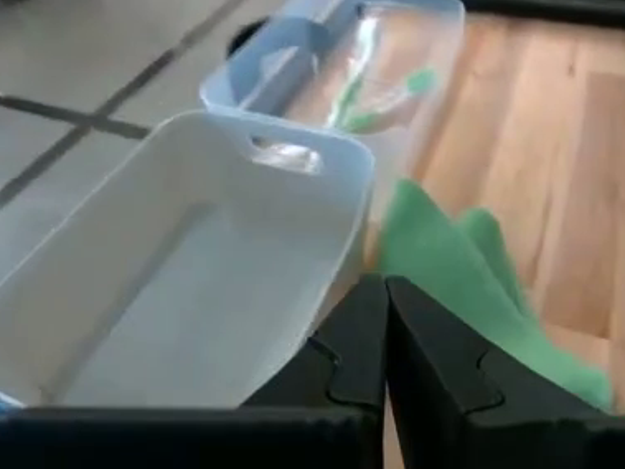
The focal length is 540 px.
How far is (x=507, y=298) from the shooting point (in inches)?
12.02

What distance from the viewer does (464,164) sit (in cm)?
40.2

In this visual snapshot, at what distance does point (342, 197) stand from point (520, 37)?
325 mm

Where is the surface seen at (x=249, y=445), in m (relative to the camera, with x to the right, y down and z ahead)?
(-0.004, 0.014, 0.035)

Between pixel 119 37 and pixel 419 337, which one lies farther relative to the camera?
pixel 119 37

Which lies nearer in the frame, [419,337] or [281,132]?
[419,337]

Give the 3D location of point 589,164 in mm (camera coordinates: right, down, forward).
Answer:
(208, -52, 388)

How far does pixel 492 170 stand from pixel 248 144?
7.26 inches

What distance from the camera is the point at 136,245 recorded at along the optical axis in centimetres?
33.1

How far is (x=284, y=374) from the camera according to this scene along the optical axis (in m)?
0.068

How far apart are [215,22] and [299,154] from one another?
2.576 meters

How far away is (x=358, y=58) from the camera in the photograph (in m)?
0.435

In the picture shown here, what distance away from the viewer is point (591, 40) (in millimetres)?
505

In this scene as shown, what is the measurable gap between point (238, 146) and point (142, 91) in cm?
206.7

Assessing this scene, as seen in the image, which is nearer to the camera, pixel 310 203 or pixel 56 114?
pixel 310 203

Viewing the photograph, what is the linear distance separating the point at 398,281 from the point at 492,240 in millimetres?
238

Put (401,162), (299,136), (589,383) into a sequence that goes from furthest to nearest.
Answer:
(401,162) → (299,136) → (589,383)

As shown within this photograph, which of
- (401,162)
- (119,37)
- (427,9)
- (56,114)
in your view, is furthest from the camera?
(119,37)

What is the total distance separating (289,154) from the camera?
1.086ft

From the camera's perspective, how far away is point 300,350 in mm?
75

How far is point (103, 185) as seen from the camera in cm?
29.3

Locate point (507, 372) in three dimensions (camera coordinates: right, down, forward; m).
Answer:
(0.024, 0.017, 0.066)

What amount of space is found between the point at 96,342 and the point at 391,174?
22.2cm
